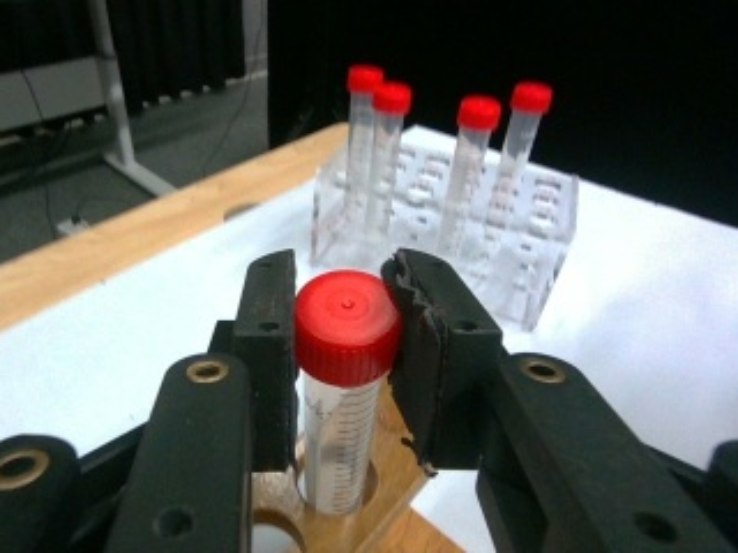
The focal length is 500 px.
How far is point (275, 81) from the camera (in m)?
1.442
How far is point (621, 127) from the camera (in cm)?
88.0
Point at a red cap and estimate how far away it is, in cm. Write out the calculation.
Pixel: (347, 316)
Edge pixels: (348, 270), (348, 385)
Size in the image = 385 − 270 = 115 px
Physical size ≈ 2.0 cm
Distance from the camera = focal length × physical size / size in the image = 500 × 2.0 / 115 = 8.7 cm
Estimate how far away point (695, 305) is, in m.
0.338
